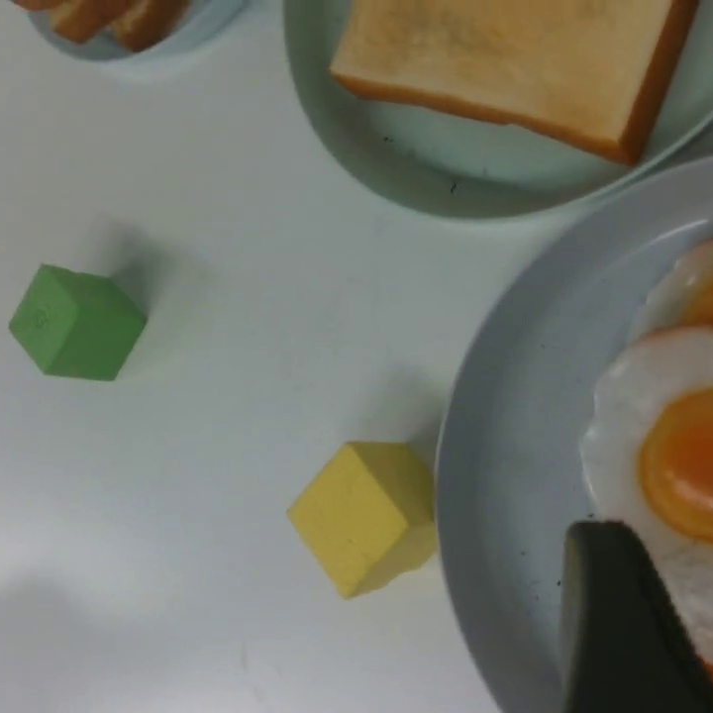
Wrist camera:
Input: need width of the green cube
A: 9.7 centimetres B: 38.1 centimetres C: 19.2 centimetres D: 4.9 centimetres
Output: D
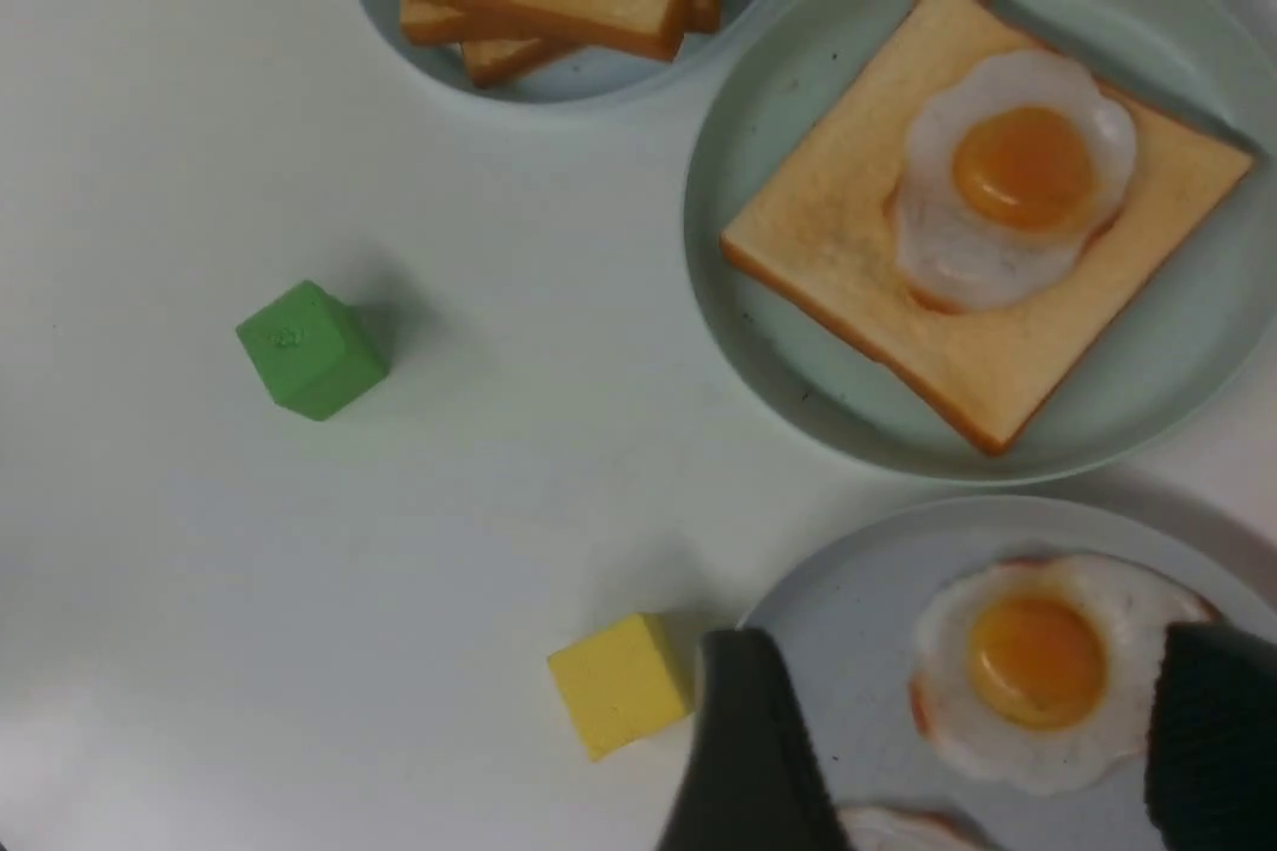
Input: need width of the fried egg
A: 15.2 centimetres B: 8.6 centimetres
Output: B
